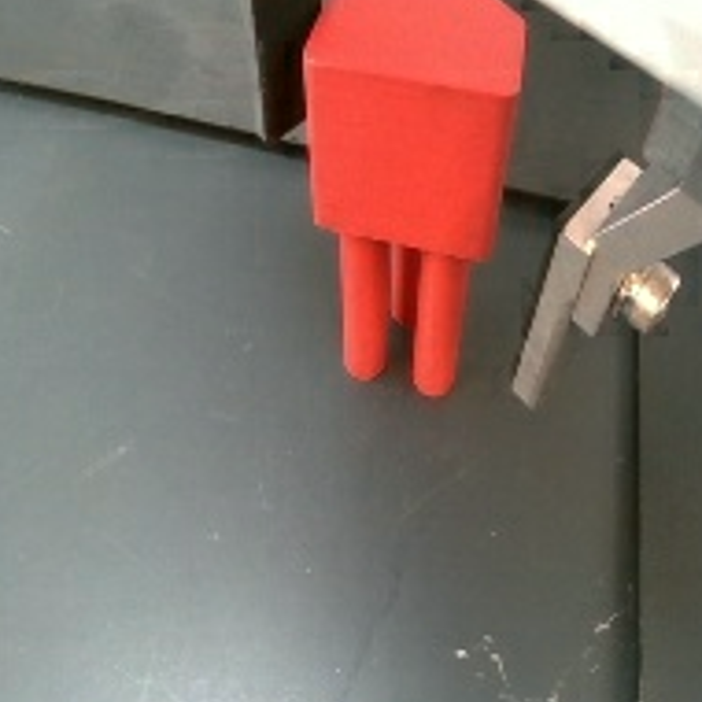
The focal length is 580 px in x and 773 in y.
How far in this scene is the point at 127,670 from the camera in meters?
0.170

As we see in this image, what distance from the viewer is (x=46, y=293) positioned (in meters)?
0.242

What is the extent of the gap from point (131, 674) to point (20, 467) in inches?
2.88

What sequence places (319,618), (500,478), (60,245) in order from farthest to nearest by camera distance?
(60,245) > (500,478) > (319,618)

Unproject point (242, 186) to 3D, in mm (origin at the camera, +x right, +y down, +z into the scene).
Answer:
(-51, -58, 271)

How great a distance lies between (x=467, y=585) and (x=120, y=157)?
22.1cm

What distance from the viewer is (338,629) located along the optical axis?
0.572 feet

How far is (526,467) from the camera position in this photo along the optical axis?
0.652 ft

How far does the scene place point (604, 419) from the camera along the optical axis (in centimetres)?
20.7

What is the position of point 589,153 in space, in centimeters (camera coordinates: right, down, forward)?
(10.1, -6.3, 24.1)

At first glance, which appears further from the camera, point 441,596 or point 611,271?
point 441,596

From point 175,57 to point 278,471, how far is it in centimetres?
17.2

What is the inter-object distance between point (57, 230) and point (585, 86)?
234 millimetres

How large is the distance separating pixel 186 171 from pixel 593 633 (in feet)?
0.735

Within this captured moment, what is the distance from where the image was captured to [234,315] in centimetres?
23.4

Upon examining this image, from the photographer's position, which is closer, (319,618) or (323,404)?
(319,618)

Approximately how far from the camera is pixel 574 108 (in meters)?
0.238

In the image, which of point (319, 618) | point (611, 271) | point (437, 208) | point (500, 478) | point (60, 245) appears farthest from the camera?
point (60, 245)

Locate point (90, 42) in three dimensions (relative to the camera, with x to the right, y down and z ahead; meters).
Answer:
(-0.132, -0.117, 0.291)

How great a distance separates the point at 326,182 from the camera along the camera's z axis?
158 millimetres

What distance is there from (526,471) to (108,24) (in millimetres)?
254

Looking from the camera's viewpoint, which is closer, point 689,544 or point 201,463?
point 689,544

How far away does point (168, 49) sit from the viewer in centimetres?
28.2
